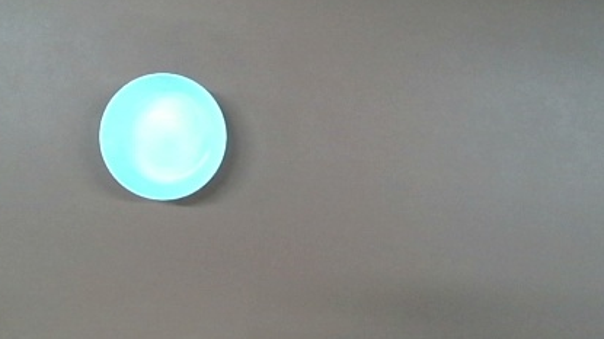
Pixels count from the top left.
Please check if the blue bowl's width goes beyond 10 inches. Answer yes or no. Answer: no
